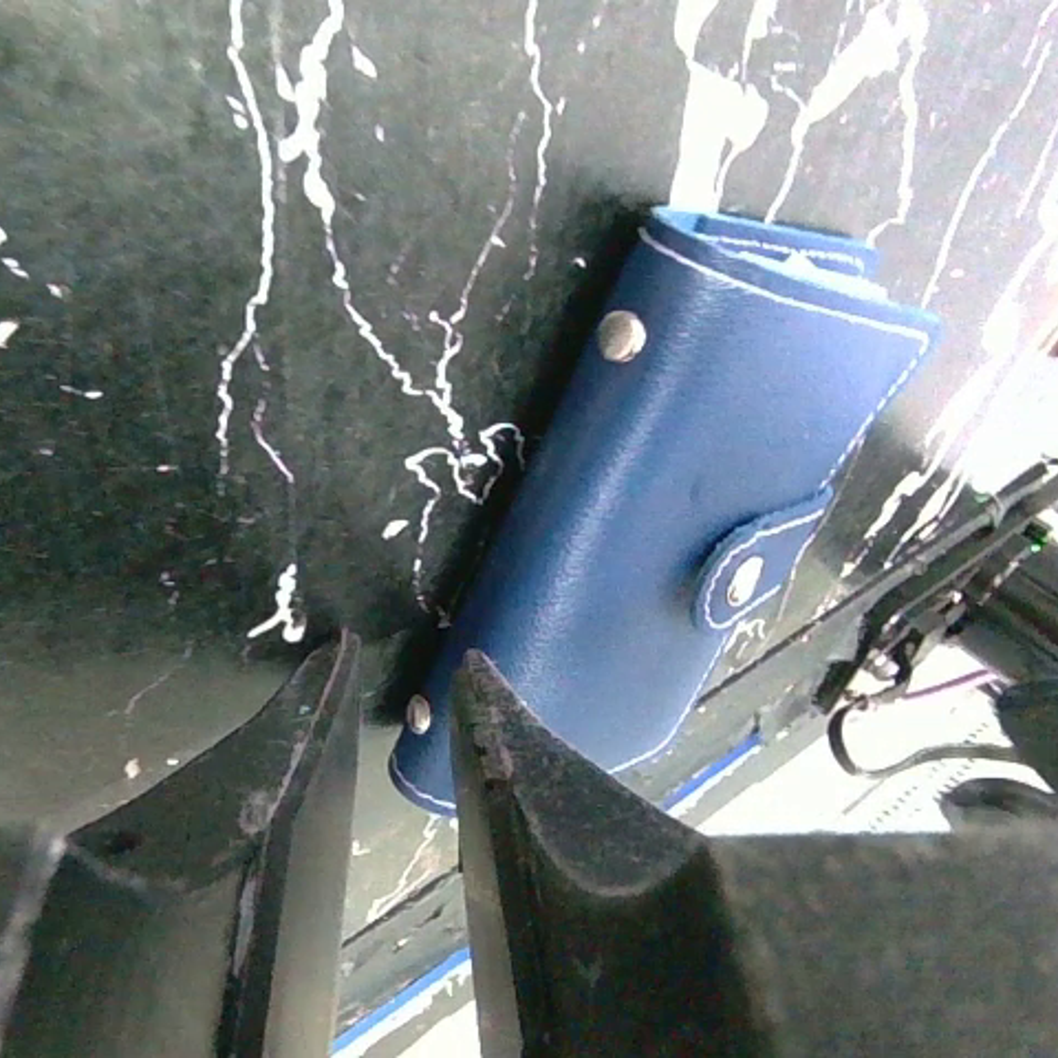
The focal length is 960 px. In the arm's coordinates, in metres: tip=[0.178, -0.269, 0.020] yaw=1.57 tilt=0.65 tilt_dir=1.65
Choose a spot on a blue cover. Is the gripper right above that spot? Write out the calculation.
Blue cover: pixel (706, 435)
Going straight down, the gripper lands at: (378, 629)
Offset right in the picture ≈ 0.046 m
Offset up in the picture ≈ 0.031 m
Picture right, in the arm's axes = (cos(yaw), sin(yaw)) = (cos(1.57), sin(1.57)) = (0.001, 1.000)
Picture up, in the arm's axes = (-sin(yaw), cos(yaw)) = (-1.000, 0.001)
Move = offset right * picture right + offset up * picture up = 0.046 * (0.001, 1.000) + 0.031 * (-1.000, 0.001) = (-0.031, 0.046) m
Goal = tip + move = (0.178, -0.269) + (-0.031, 0.046) = (0.147, -0.223) m
Distance to move = sqrt((-0.031)^2 + 0.046^2) = 0.055 m
Lined up (within 0.02 m)? 0.055 >= 0.02, so no
